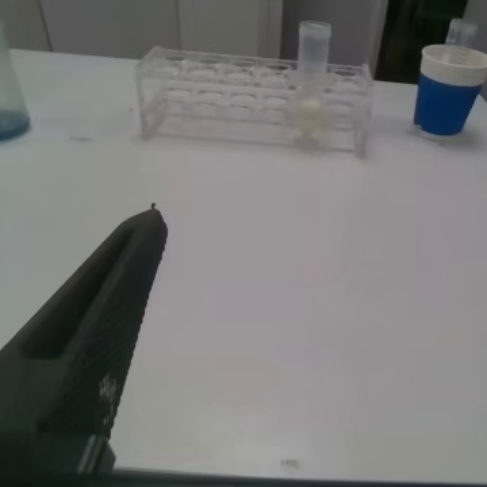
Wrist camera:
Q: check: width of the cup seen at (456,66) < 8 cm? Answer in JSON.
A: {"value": true}
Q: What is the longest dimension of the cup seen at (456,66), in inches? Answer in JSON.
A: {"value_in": 4}
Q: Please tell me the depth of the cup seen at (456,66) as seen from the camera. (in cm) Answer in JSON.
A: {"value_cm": 45}
